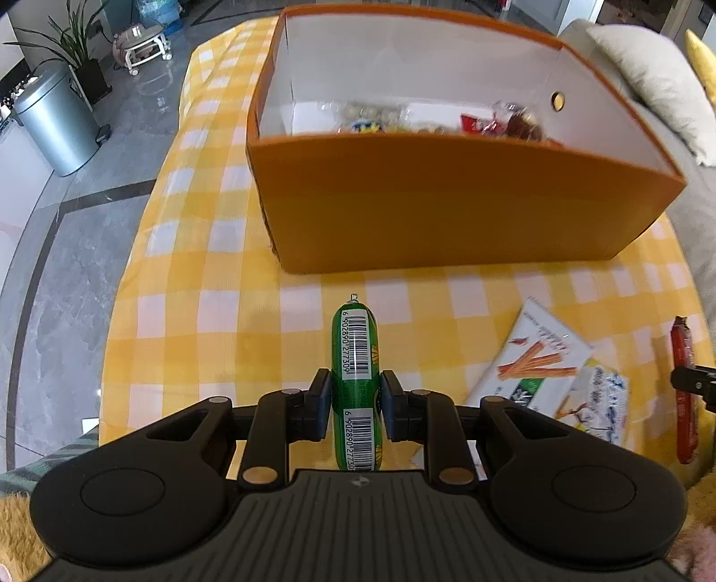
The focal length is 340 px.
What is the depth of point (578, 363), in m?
0.191
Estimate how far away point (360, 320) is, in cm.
14.8
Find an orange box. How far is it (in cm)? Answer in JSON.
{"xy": [344, 201], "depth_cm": 15.9}
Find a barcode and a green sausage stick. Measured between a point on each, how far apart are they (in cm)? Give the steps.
Barcode: pixel (354, 320), depth ≈ 14.8 cm
Green sausage stick: pixel (356, 425), depth ≈ 13.1 cm
Offset across the image ≈ 4.3 cm
Depth offset = 14.8 − 13.1 = 1.7 cm
Total distance = √(offset across the image² + depth offset²) = √(4.3² + 1.7²) = 4.6 cm
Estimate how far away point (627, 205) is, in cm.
16.9
